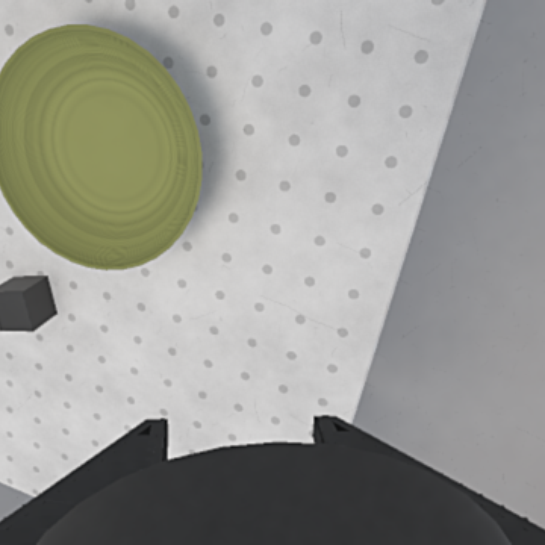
> Along the approach axis only, how far from the fingertips to the bowl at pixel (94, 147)?
Around 13.9 inches
> What is the current distance between the fingertips and the cube?
Around 15.8 inches
> Find the gripper displacement, left-right and up-down in the camera view, that aligns it with the bowl.
Left 3.6 inches; up 0.1 inches
> What would it take, sideways and vertically, for the arm to point at pixel (430, 138)?
Right 5.6 inches; up 0.9 inches
> How much more forward travel do the fingers need to be level with pixel (430, 138)?
Around 10.4 inches
